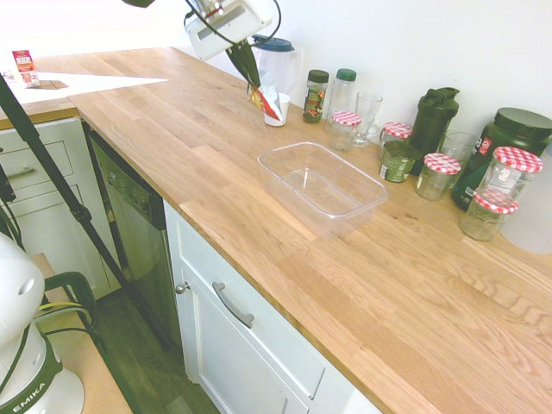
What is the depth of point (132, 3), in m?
0.570
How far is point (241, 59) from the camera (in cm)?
71.2
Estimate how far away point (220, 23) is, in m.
0.675
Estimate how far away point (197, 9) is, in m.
0.648
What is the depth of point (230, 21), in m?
0.658
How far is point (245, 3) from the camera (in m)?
0.617
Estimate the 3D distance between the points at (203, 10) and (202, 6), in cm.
0.8
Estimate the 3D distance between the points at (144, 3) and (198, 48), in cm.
16.5
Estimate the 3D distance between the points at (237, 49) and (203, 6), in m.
0.100
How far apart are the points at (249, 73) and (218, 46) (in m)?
0.083
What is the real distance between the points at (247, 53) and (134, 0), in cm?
22.8
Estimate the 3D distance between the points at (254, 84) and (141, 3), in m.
0.256
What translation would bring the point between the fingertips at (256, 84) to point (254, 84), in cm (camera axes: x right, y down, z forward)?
-0.5, 0.4, -1.1
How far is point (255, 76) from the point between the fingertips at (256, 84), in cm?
2.1
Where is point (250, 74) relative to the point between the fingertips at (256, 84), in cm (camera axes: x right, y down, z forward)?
-1.2, -1.4, -2.4
